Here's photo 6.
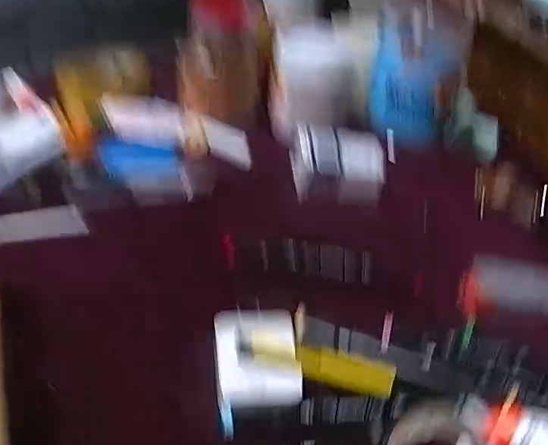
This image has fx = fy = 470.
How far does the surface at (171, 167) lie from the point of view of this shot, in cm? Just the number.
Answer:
37.7
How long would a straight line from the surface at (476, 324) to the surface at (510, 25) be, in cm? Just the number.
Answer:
110.7
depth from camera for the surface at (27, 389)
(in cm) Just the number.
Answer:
21.5
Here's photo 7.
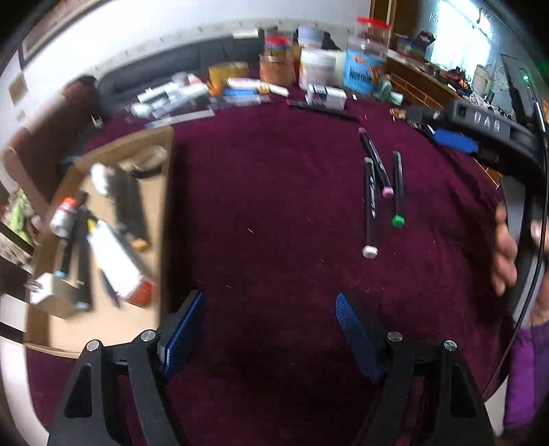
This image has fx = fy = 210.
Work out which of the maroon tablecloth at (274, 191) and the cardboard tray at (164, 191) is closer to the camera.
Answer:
cardboard tray
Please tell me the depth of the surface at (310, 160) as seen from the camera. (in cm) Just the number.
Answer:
26.1
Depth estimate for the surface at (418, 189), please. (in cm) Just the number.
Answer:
24.1
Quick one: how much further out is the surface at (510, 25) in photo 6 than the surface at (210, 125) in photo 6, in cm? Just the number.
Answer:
61.9
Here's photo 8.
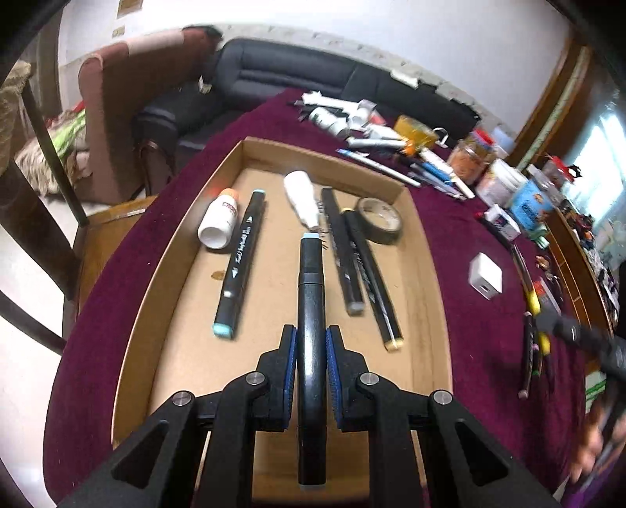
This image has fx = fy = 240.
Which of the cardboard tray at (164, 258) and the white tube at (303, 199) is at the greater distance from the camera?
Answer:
white tube
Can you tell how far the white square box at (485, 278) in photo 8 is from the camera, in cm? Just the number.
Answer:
24.3
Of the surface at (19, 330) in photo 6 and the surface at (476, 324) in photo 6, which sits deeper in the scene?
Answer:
surface at (476, 324) in photo 6
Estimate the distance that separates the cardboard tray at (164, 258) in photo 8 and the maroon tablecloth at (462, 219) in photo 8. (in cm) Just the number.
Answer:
42.0
